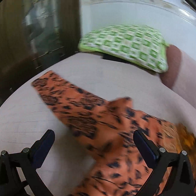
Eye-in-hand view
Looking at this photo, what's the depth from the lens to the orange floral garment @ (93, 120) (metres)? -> 0.19
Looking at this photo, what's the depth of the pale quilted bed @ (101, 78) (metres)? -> 0.36
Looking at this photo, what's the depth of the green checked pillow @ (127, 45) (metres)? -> 0.39
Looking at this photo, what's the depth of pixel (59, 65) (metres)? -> 0.45
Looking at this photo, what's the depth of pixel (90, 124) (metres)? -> 0.18
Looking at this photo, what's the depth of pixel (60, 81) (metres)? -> 0.33
